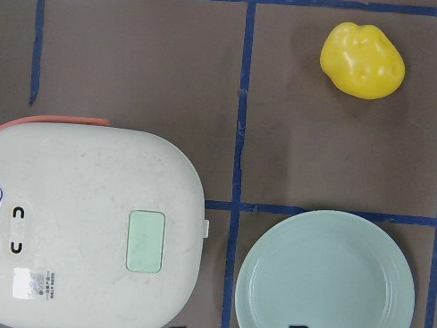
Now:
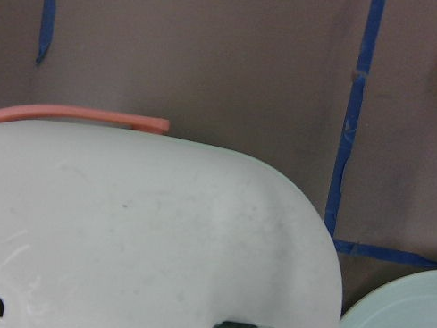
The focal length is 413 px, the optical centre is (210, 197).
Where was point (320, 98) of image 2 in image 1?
[219, 109]
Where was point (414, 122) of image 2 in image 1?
[282, 119]
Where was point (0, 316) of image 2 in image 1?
[22, 217]
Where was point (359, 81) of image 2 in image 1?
[243, 96]
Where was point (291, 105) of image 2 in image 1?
[201, 115]
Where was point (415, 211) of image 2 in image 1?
[292, 177]
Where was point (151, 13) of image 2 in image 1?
[103, 65]
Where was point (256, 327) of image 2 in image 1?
[152, 211]
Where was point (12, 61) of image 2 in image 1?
[14, 104]
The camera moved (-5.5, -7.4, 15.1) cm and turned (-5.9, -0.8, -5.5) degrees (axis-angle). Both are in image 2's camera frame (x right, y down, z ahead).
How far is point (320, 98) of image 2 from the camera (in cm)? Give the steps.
Same point in image 1: (219, 109)
Lens distortion: small
With the camera's turn undone = (219, 109) rotated by (5.9, 0.8, 5.5) degrees = (236, 65)
Parallax in x = 236 - 320 = -84 px
Pixels from centre = 236 - 210 = 26 px
Depth = (focal length * move right - pixels from centre * move ahead) / parallax = (413 * (-5.5) - 26 * 15.1) / (-84) = (-2271.5 - 392.6) / (-84) = -2664.1 / (-84) = 31.7 cm
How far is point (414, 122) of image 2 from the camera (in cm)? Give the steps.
Same point in image 1: (282, 119)
Lens distortion: small
With the camera's turn undone = (282, 119) rotated by (5.9, 0.8, 5.5) degrees = (299, 82)
Parallax in x = 299 - 414 = -115 px
Pixels from centre = 299 - 210 = 89 px
Depth = (focal length * move right - pixels from centre * move ahead) / parallax = (413 * (-5.5) - 89 * 15.1) / (-115) = (-2271.5 - 1343.9) / (-115) = -3615.4 / (-115) = 31.4 cm
